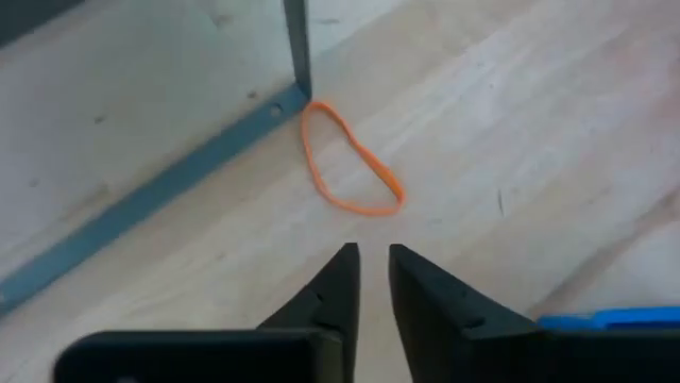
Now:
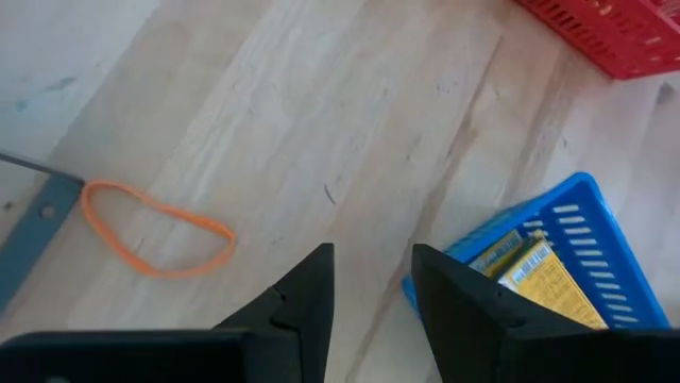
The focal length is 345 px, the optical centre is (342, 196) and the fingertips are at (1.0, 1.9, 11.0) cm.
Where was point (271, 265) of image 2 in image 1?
[423, 239]
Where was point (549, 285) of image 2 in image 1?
out of view
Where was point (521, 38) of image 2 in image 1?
out of view
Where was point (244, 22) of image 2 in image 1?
[488, 25]
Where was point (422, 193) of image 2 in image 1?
[593, 243]
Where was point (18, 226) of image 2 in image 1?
[251, 114]
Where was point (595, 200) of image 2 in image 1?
out of view
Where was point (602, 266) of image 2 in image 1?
out of view
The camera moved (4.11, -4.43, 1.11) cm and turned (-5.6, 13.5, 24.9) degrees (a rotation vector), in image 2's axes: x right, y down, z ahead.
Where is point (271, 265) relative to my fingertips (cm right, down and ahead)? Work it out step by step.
Same point in image 1: (423, 239)
Lens distortion: small
With the camera's turn undone = (423, 239) rotated by (5.6, -13.5, -24.9) degrees = (346, 186)
Shift in y = 186 − 265 = -79 px
Pixels from centre = 186 − 196 = -10 px
Depth = (focal length × move down − pixels from centre × move ahead) / shift = (345 × (-4.43) − (-10) × 1.11) / (-79) = (-1528.35 − (-11.1)) / (-79) = -1517.25 / (-79) = 19.2 cm
Right of the camera = (x − centre x) × depth / focal length = (271 − 342) × 19.2 / 345 = -4.0 cm
Down from the camera = (y − centre y) × depth / focal length = (265 − 196) × 19.2 / 345 = 3.8 cm
From the fingertips = (right, down, depth) − fingertips = (-4.0, 3.8, 19.2) − (1.0, 1.9, 11.0) = (-5.0, 1.9, 8.2) cm
Between the fingers? no
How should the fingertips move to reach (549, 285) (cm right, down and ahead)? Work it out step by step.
Same point in image 1: out of view, so can't triangulate
Estimated depth ≈ 17.5 cm
Right of the camera = (x − centre x) × depth / focal length = (549 − 342) × 17.5 / 345 = 10.5 cm
Down from the camera = (y − centre y) × depth / focal length = (285 − 196) × 17.5 / 345 = 4.5 cm
From the fingertips = (right, down, depth) − fingertips = (10.5, 4.5, 17.5) − (1.0, 1.9, 11.0) = (9.5, 2.6, 6.5) cm
Between the fingers? no
